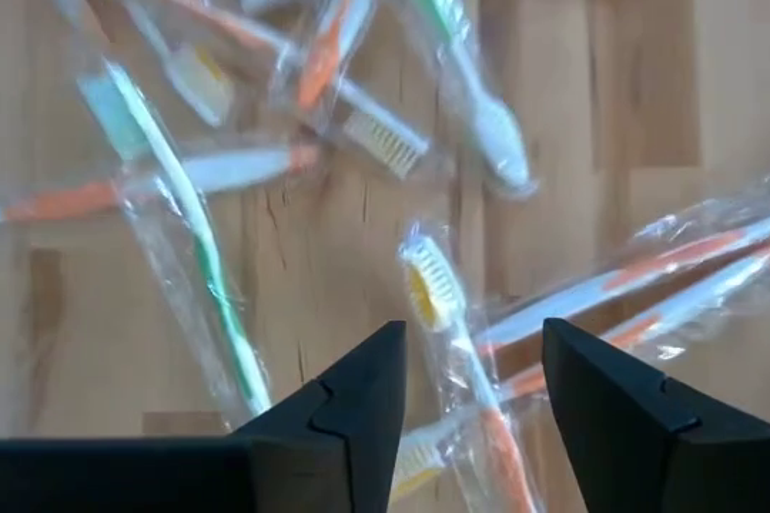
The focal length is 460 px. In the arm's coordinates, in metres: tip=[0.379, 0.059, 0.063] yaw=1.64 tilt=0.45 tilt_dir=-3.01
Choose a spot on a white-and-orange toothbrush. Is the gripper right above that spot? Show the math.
White-and-orange toothbrush: at (434, 284)
Spot straight below the gripper: (471, 321)
Offset right in the picture ~ -0.013 m
Offset up in the picture ~ 0.014 m
Picture right, in the arm's axes = (cos(yaw), sin(yaw)) = (cos(1.64), sin(1.64)) = (-0.069, 0.998)
Picture up, in the arm's axes = (-sin(yaw), cos(yaw)) = (-0.998, -0.069)
Move = offset right * picture right + offset up * picture up = -0.013 * (-0.069, 0.998) + 0.014 * (-0.998, -0.069) = (-0.013, -0.014) m
Goal = tip + move = (0.379, 0.059) + (-0.013, -0.014) = (0.366, 0.045) m
Distance to move = sqrt((-0.013)**2 + (-0.014)**2) = 0.019 m
Lined up (within 0.02 m)? 0.019 < 0.02, so yes
